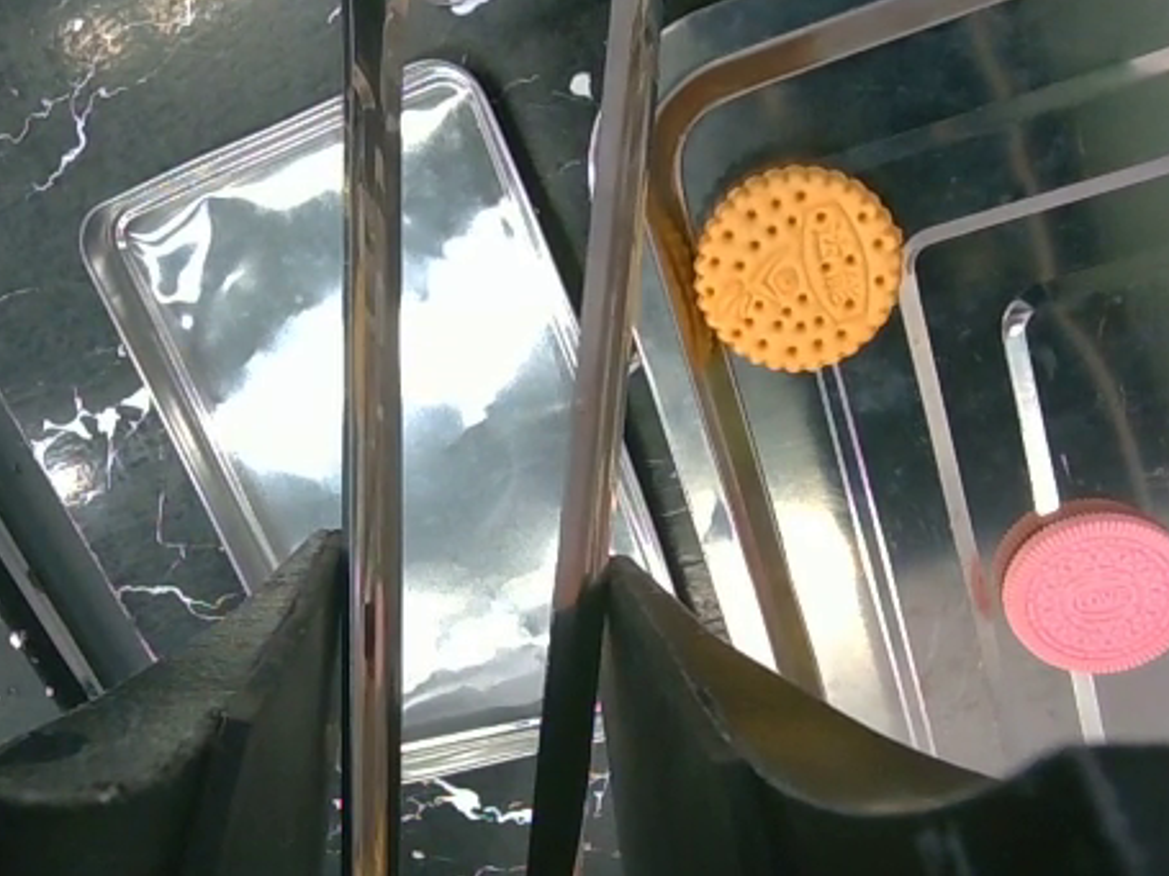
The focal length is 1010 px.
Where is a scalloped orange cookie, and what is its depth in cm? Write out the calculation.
Position in the image: (800, 242)
Opposite edges: (783, 368), (812, 167)
Size in the image = √((812 − 783)² + (368 − 167)²) = 203 px
True size ≈ 4.8 cm
Distance from the camera = focal length × true size ÷ size in the image = 1010 × 4.8 ÷ 203 = 23.9 cm
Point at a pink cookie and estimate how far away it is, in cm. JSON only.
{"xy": [1098, 584], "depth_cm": 25.4}
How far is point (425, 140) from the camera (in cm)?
25.4
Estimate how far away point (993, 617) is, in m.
0.270
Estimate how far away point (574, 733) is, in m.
0.130
